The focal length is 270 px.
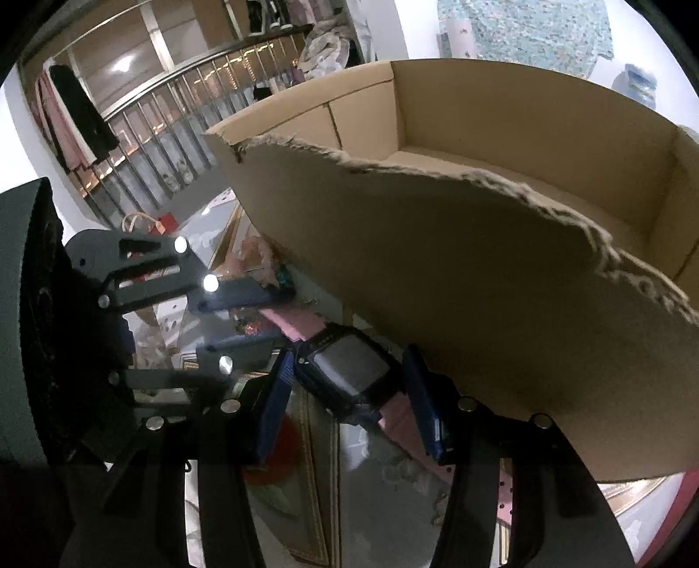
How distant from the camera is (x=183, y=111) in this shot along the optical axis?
1633 millimetres

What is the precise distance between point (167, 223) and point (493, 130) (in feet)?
4.334

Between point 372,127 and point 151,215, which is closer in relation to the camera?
point 372,127

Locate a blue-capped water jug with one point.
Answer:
(640, 85)

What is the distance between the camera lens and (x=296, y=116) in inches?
7.82

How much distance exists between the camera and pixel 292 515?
100 mm

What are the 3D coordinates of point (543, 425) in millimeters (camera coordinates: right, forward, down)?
(64, 61, 44)

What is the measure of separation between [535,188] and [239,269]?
279mm

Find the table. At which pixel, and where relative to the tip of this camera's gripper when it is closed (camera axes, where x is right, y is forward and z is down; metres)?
(371, 494), offset (0.011, -0.028, 0.062)

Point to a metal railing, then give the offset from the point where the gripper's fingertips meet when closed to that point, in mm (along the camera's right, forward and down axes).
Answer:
(175, 114), offset (-1486, 1471, -1551)

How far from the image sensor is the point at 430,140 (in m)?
0.251

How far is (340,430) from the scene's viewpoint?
12.6 centimetres

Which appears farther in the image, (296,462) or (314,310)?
(314,310)

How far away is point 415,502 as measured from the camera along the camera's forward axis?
0.093m

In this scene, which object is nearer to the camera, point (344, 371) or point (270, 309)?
point (344, 371)

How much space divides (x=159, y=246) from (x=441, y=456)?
16.6cm

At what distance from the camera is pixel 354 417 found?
0.115 meters

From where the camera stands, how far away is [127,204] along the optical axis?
5.426ft

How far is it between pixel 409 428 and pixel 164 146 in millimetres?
2609

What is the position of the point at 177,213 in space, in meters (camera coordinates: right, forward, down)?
(-1.234, 1.618, -0.547)
